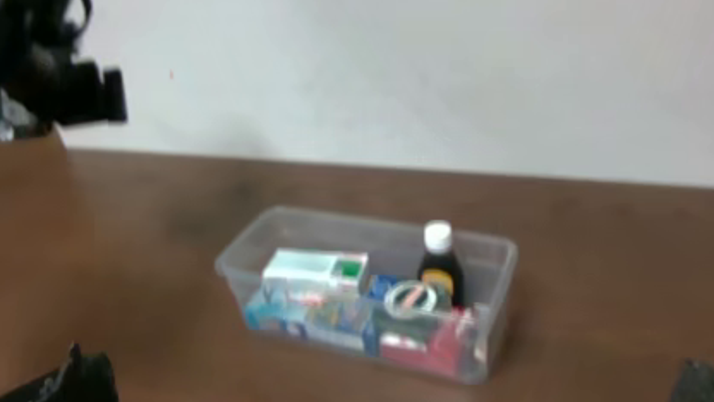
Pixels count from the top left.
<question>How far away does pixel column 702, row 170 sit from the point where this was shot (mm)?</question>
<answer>779mm</answer>
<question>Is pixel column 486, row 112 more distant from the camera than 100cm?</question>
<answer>no</answer>
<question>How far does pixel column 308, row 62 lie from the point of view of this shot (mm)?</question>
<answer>927mm</answer>
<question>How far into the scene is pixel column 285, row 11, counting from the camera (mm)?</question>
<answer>893mm</answer>
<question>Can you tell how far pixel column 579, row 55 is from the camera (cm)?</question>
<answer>76.0cm</answer>
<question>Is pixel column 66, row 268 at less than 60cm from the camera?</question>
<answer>no</answer>
